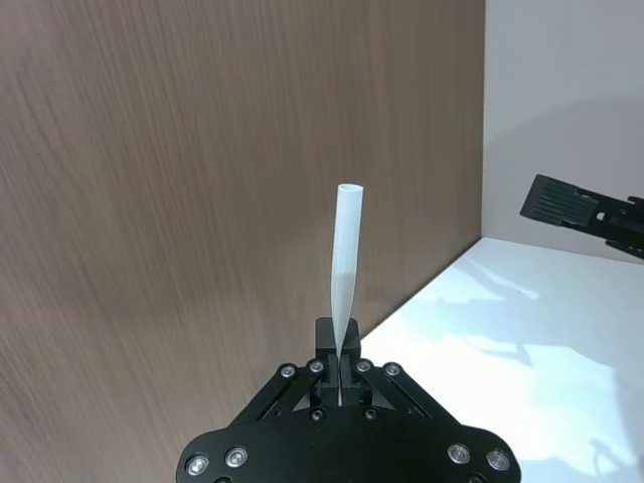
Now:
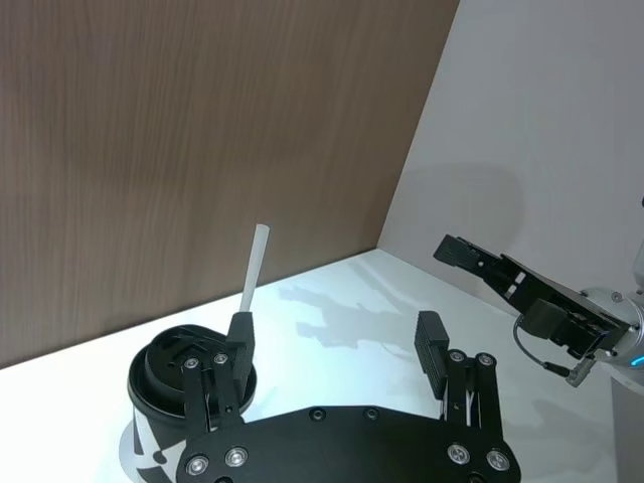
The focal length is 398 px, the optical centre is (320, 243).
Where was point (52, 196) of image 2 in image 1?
[111, 358]
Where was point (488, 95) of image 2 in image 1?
[565, 16]
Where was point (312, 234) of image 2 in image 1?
[401, 259]
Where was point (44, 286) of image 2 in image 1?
[140, 438]
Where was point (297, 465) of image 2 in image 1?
on the gripper
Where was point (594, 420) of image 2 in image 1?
out of view
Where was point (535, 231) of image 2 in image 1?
out of view
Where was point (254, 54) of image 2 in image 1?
[263, 115]
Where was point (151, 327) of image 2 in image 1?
hidden
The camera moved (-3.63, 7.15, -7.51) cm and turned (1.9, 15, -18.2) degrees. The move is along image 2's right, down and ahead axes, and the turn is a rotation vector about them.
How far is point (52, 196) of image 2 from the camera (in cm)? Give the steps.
In image 1: (111, 358)
Lens distortion: small
Corrected for the turn = (111, 358) rotated by (-1.9, -15, 18.2) degrees = (-85, 293)
Parallax in x = -85 - 52 = -137 px
Pixels from centre = -85 - 320 = -405 px
Depth = (focal length * move right - pixels from centre * move ahead) / parallax = (398 * (-3.63) - (-405) * (-7.51)) / (-137) = (-1444.74 - 3041.55) / (-137) = -4486.29 / (-137) = 32.7 cm
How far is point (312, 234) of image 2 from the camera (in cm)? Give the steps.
In image 1: (401, 259)
Lens distortion: small
Corrected for the turn = (401, 259) rotated by (-1.9, -15, 18.2) degrees = (286, 280)
Parallax in y = 280 - 234 = 46 px
Pixels from centre = 280 - 243 = 37 px
Depth = (focal length * move down - pixels from centre * move ahead) / parallax = (398 * 7.15 - 37 * (-7.51)) / 46 = (2845.7 - (-277.87)) / 46 = 3123.57 / 46 = 67.9 cm
